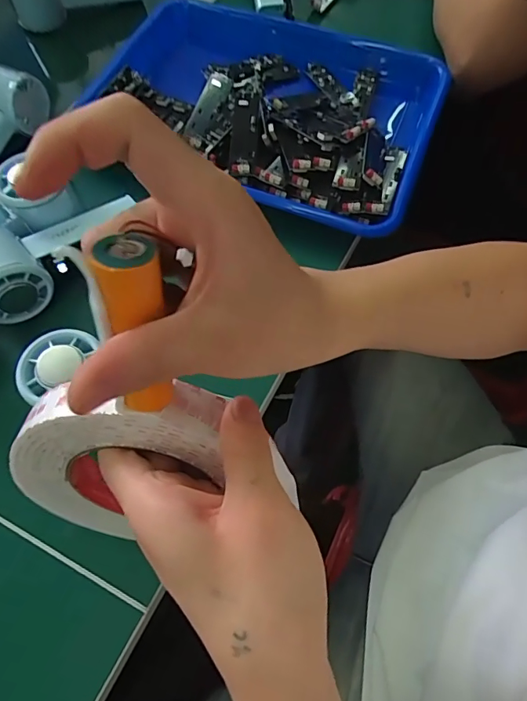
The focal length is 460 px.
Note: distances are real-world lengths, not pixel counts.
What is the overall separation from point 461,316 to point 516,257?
0.251 feet

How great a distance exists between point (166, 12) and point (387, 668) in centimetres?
69.4

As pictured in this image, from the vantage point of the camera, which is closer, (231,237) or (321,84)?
(231,237)

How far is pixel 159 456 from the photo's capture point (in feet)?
0.71

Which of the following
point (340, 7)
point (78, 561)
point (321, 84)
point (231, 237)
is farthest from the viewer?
point (340, 7)

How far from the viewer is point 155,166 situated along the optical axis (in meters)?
0.15

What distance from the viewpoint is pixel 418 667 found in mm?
365

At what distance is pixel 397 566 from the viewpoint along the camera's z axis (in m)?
0.41

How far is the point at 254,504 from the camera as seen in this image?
177mm

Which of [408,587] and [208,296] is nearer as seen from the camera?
[208,296]

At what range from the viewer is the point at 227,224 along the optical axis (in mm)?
161

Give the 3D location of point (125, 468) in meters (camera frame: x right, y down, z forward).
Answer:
(-0.059, 0.052, 0.200)

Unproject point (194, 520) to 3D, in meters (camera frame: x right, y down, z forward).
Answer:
(-0.027, 0.066, 0.178)

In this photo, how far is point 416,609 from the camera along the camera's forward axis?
1.269 feet

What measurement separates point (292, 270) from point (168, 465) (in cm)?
10.7

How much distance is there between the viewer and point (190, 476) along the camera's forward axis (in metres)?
0.22

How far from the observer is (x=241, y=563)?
0.17 metres

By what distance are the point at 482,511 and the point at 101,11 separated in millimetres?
719

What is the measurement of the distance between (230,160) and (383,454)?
0.36 m

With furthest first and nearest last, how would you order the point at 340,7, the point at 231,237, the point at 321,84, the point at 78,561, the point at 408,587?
the point at 340,7, the point at 321,84, the point at 408,587, the point at 78,561, the point at 231,237

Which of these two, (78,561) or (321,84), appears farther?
(321,84)

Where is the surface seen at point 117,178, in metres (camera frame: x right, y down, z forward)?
(-0.126, -0.147, 0.404)

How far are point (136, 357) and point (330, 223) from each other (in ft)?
0.94
